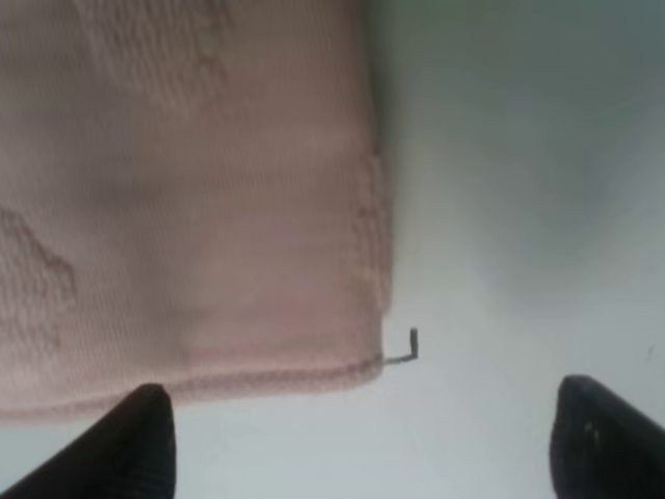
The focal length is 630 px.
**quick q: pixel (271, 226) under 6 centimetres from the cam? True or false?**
False.

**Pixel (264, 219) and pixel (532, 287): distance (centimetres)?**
~6.1 centimetres

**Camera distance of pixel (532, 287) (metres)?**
Approximately 0.140 metres.

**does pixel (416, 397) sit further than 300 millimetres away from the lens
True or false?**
False.

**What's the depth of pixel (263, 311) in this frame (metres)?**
Maybe 0.141 metres.

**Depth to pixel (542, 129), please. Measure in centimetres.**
About 12.5 centimetres.

